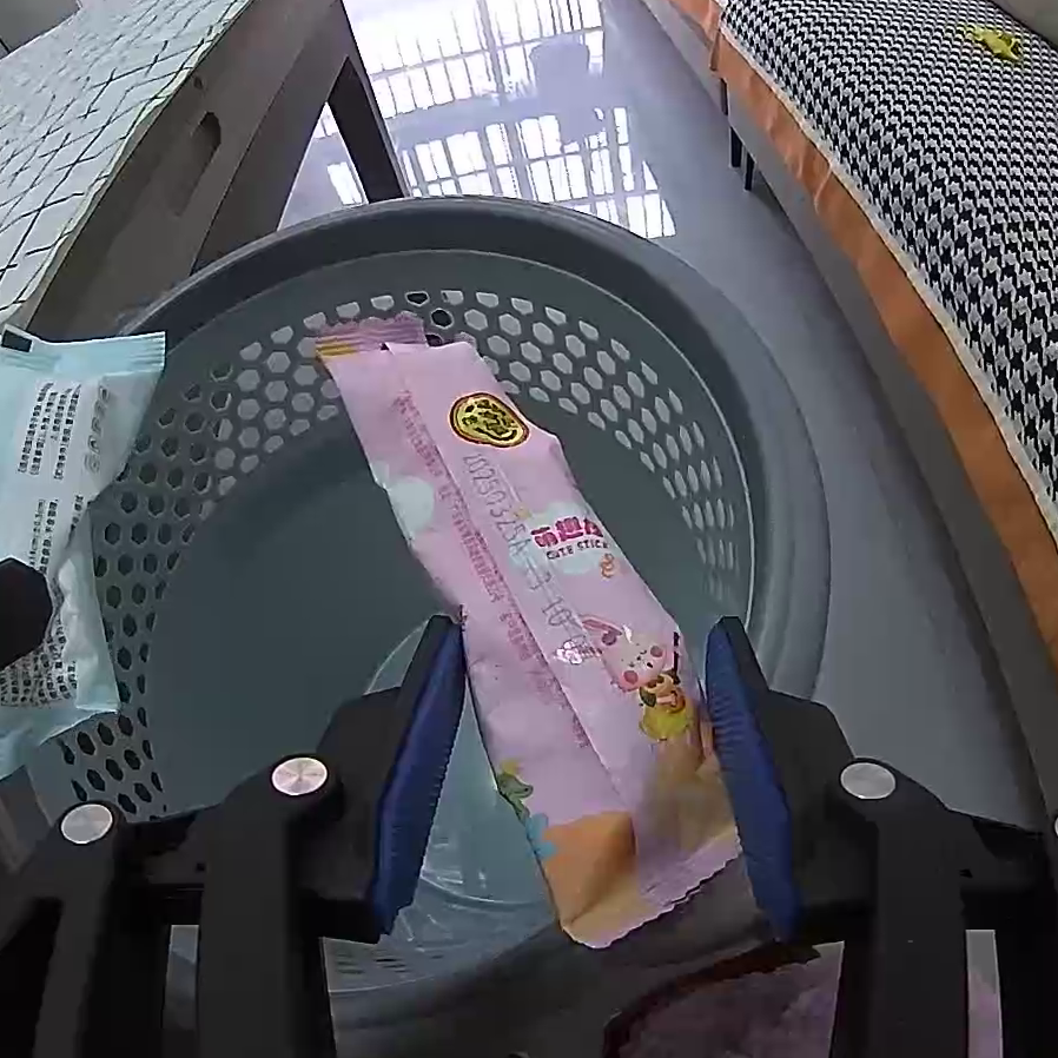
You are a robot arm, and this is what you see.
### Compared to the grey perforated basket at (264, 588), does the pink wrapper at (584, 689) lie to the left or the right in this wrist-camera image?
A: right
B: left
A: right

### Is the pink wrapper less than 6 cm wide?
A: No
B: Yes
B: Yes

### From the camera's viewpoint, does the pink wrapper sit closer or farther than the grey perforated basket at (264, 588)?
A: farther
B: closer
B: closer

